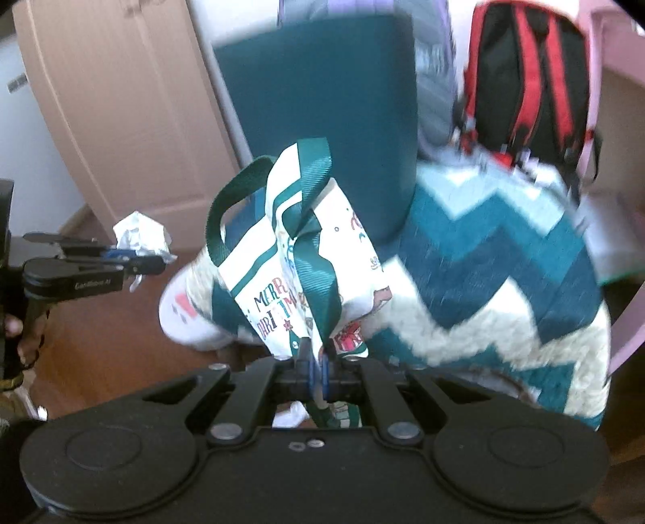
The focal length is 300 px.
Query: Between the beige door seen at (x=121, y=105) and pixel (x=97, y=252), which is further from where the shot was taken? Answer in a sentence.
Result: Depth comparison of pixel (x=97, y=252) and the beige door seen at (x=121, y=105): the farther is the beige door seen at (x=121, y=105).
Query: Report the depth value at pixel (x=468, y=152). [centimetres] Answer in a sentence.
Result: The photo places pixel (x=468, y=152) at a depth of 50.4cm.
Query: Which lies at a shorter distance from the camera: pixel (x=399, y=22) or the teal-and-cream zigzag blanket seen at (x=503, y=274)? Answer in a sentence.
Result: The nearer to the camera, of pixel (x=399, y=22) and the teal-and-cream zigzag blanket seen at (x=503, y=274), is pixel (x=399, y=22).
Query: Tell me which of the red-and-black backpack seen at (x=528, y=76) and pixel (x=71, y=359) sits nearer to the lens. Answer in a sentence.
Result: When the red-and-black backpack seen at (x=528, y=76) and pixel (x=71, y=359) are compared by distance to the camera, the closer is the red-and-black backpack seen at (x=528, y=76).
